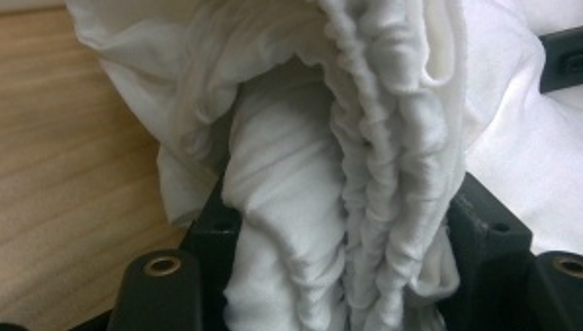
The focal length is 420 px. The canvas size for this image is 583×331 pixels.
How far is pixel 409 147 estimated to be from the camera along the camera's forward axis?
69 millimetres

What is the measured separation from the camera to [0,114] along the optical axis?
0.375 ft

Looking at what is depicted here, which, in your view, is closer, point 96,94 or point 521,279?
point 521,279

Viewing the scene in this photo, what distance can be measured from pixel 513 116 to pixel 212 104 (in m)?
0.087

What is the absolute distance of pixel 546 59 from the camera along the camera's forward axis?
16.8cm

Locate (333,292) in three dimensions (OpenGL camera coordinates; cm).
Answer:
(0.8, -2.5, -8.1)

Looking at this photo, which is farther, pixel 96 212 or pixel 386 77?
pixel 96 212

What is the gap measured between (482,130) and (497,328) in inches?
2.14

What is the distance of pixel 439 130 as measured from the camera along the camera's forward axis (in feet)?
0.224

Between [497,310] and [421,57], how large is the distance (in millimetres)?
47

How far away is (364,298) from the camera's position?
79mm

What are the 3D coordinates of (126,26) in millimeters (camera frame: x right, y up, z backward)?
(-36, 30, -94)

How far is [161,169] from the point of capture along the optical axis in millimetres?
113

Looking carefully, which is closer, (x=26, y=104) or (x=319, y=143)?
(x=319, y=143)

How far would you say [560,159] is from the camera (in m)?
0.130

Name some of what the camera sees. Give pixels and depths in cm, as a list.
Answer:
- cloth [347, 241]: 8.2 cm

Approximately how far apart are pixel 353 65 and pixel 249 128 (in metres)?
0.027

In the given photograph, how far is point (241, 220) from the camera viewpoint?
81 millimetres
